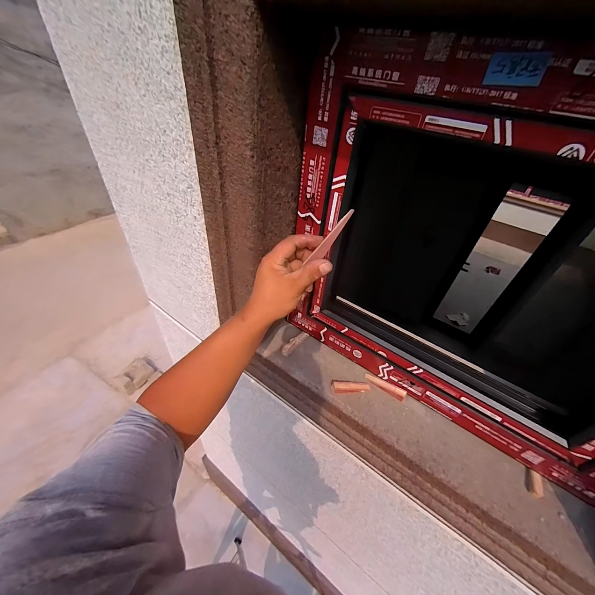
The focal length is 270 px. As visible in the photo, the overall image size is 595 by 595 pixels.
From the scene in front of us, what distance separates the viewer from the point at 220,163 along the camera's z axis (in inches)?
17.01

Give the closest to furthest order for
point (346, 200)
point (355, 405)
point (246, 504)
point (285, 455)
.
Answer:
point (346, 200) → point (355, 405) → point (285, 455) → point (246, 504)

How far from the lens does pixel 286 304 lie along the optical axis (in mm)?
396

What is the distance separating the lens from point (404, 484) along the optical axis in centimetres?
56.8

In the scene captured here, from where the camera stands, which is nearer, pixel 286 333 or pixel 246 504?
pixel 286 333

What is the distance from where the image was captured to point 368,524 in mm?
944

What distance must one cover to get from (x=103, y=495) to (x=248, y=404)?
83.9cm

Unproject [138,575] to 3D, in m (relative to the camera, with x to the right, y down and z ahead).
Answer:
(-0.122, 0.214, 0.205)

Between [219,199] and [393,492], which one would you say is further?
[393,492]

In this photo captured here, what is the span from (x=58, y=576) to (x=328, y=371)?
1.743 ft

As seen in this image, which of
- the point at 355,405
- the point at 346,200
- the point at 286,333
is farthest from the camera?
the point at 286,333

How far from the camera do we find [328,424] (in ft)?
2.105

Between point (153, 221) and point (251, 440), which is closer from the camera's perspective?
point (153, 221)

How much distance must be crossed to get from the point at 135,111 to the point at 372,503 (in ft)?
3.951

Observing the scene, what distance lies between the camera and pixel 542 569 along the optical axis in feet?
1.563

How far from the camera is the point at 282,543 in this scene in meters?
2.113

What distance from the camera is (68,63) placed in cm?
60.8

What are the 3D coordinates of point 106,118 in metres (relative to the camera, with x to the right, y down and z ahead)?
(-0.451, -0.423, 0.630)

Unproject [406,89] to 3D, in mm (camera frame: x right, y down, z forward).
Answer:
(137, -262, 335)

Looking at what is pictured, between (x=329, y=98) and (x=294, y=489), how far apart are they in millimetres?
1499

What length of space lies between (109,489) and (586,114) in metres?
0.581

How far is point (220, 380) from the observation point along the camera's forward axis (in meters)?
0.389

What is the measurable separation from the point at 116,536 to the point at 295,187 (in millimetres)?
514
